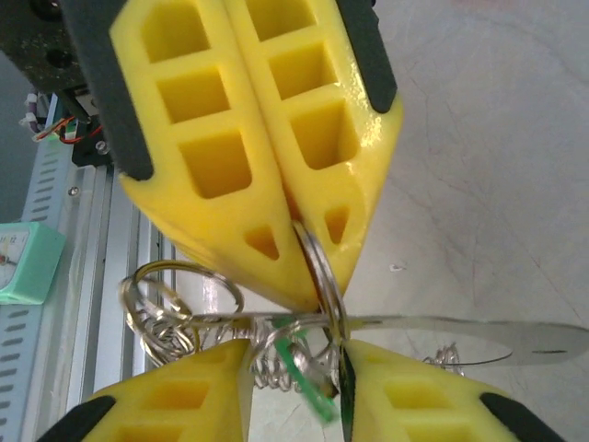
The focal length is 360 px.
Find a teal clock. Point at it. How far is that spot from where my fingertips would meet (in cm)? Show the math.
Where the fingertips would meet: pixel (296, 358), depth: about 9.3 cm
Teal clock: pixel (31, 248), depth: about 27.7 cm
Ahead = object depth - fingertip depth = 27.7 - 9.3 = 18.4 cm
Right of the fingertips: about -20.1 cm
Down from the fingertips: about -1.5 cm
Straight-line distance = sqrt(ahead^2 + right^2 + down^2) = sqrt(18.4^2 + (-20.1)^2 + (-1.5)^2) = 27.3 cm
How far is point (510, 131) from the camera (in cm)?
28.8
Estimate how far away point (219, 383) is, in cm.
6.9
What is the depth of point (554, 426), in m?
0.199
